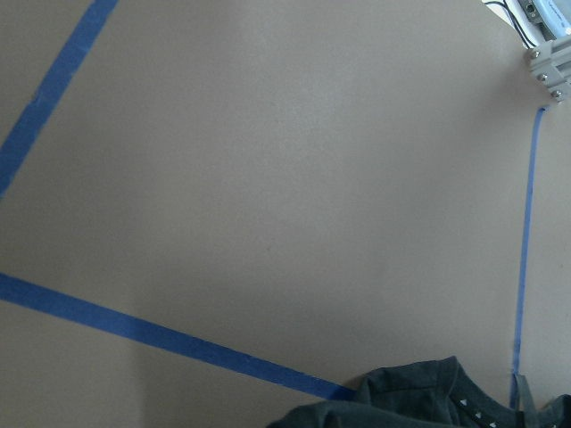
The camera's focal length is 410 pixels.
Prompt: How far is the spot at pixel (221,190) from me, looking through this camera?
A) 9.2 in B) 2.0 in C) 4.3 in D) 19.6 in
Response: A) 9.2 in

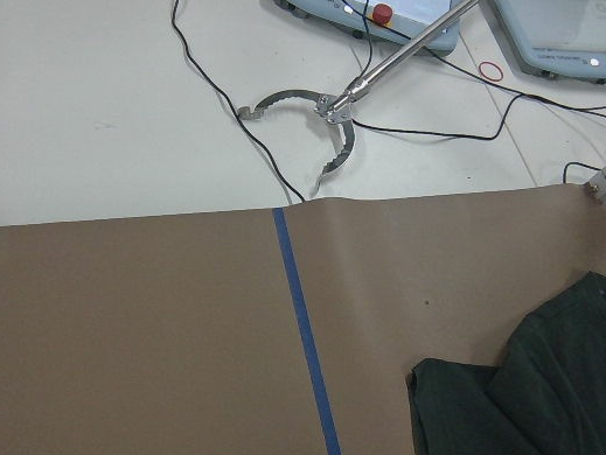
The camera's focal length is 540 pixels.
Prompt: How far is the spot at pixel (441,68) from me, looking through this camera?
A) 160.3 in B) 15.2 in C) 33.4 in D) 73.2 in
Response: C) 33.4 in

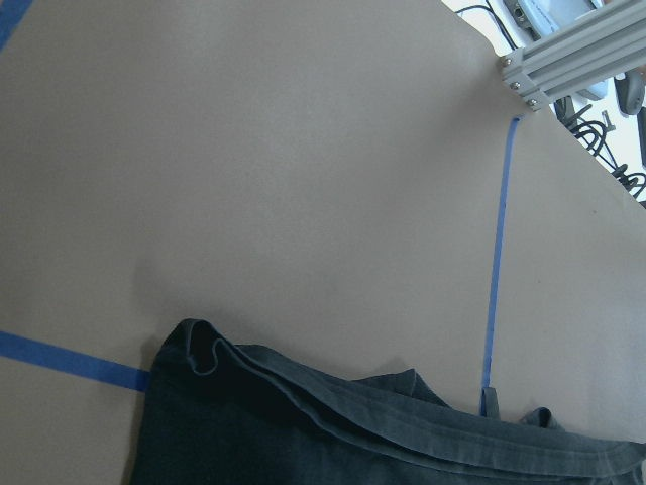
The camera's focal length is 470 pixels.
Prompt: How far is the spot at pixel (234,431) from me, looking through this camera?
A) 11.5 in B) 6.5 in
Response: A) 11.5 in

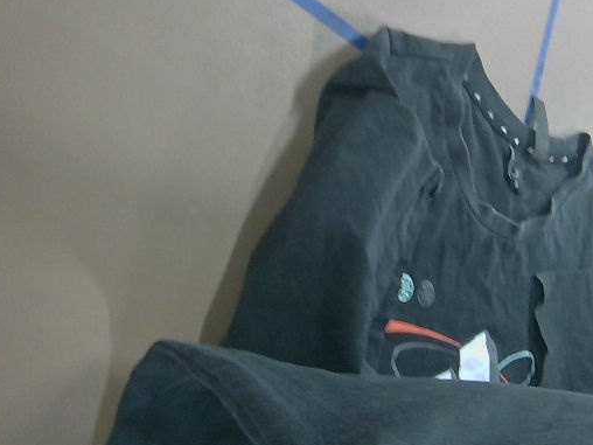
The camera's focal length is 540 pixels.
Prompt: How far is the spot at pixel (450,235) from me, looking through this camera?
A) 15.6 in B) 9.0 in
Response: A) 15.6 in

